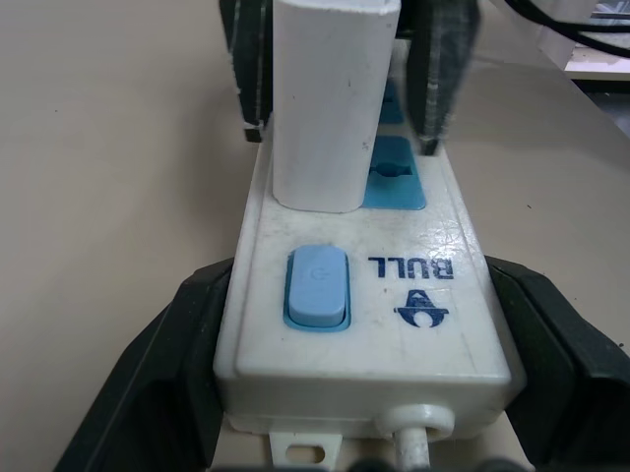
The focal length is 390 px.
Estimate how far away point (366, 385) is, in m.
0.070
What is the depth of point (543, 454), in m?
0.068
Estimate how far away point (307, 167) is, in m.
0.090
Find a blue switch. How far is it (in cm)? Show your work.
Location: (318, 297)
Edges: (287, 287), (346, 287)
Span in pixels = 346 - 287 = 59 px
Physical span ≈ 1.2 cm
Depth = focal length × physical span / span in pixels = 390 × 1.2 / 59 = 7.9 cm
